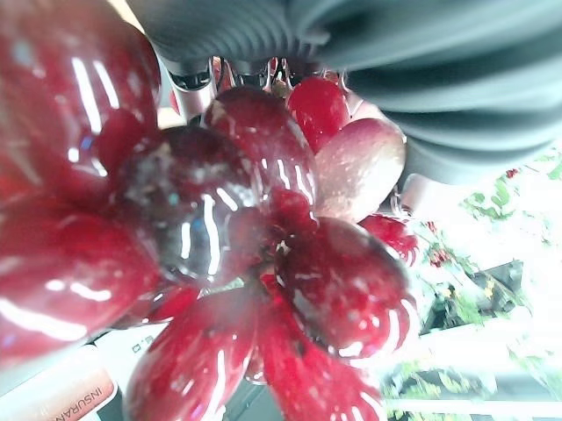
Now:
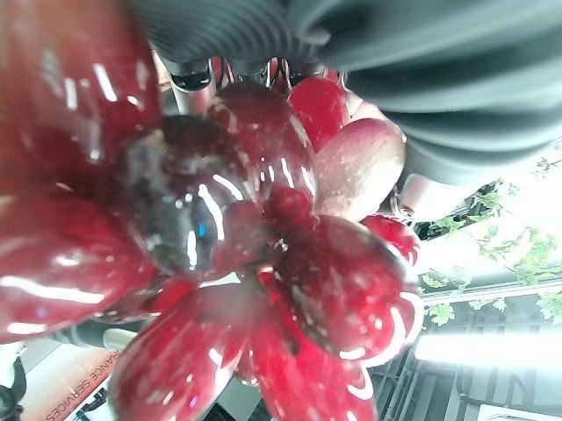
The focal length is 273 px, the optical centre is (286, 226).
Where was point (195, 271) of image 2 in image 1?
moved
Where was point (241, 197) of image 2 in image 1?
moved
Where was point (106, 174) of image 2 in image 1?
moved
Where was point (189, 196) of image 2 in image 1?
moved
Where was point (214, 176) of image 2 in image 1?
moved
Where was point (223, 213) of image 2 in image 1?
moved
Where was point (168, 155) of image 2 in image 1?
moved
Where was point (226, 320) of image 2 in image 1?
moved
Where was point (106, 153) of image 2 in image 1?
moved
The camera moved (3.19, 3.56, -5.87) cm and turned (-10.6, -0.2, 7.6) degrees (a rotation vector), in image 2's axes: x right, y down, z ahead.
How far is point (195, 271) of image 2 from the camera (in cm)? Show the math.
Match in image 1: it moved, so can't triangulate
Estimated depth ≈ 7.4 cm
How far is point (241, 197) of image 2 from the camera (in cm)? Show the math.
Match in image 1: it moved, so can't triangulate
Estimated depth ≈ 7.3 cm
